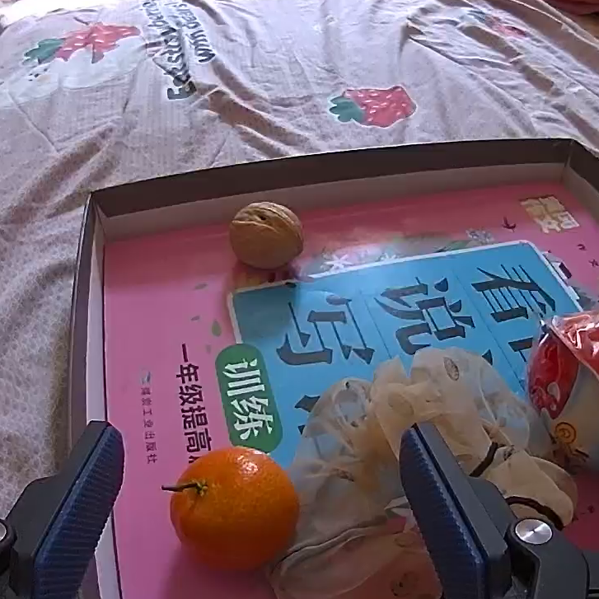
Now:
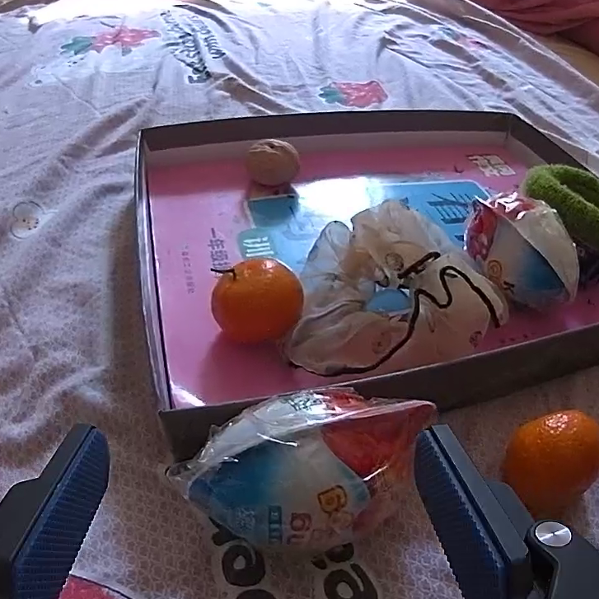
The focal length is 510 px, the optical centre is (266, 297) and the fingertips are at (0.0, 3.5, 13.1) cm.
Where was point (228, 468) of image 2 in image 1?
out of view
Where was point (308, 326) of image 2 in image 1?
[303, 564]
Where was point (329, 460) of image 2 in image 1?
out of view
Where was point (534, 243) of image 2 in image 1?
out of view
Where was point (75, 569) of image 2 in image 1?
out of view
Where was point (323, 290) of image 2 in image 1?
[327, 496]
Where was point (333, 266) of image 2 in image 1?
[342, 458]
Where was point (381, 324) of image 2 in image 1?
[405, 561]
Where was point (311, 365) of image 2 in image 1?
out of view
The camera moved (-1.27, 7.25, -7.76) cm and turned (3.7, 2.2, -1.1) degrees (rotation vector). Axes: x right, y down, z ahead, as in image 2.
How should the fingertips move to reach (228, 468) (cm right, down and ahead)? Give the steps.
Match in image 1: out of view, so can't triangulate
Depth by eye: about 13.6 cm
Right of the camera: about -1.1 cm
Down from the camera: about 4.7 cm
From the fingertips = (right, down, depth) - fingertips = (-1.1, 4.7, 13.6) - (0.0, 3.5, 13.1) = (-1.1, 1.2, 0.5) cm
Between the fingers? maybe
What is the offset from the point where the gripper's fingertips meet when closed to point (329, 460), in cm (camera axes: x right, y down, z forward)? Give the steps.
Match in image 1: out of view, so can't triangulate
Depth by eye: about 13.5 cm
Right of the camera: about 1.7 cm
Down from the camera: about 4.5 cm
From the fingertips = (right, down, depth) - fingertips = (1.7, 4.5, 13.5) - (0.0, 3.5, 13.1) = (1.7, 1.0, 0.4) cm
Between the fingers? maybe
